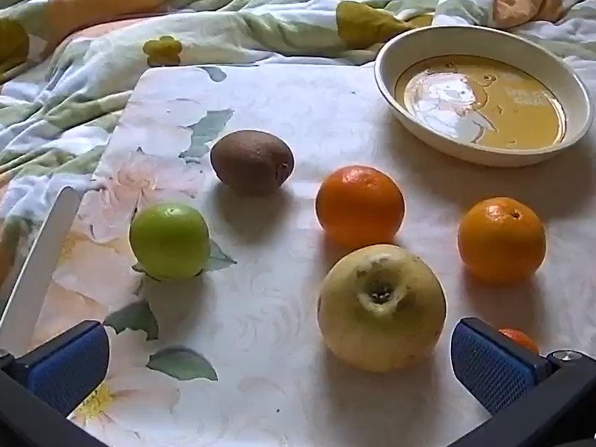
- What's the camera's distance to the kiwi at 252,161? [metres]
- 0.369 metres
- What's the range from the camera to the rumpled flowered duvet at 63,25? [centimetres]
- 92.2 centimetres
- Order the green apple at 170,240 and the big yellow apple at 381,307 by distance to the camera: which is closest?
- the big yellow apple
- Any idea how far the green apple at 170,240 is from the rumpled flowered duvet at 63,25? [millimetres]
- 784 millimetres
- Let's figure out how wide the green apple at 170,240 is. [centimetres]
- 5.1 centimetres
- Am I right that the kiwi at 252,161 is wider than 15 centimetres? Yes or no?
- no
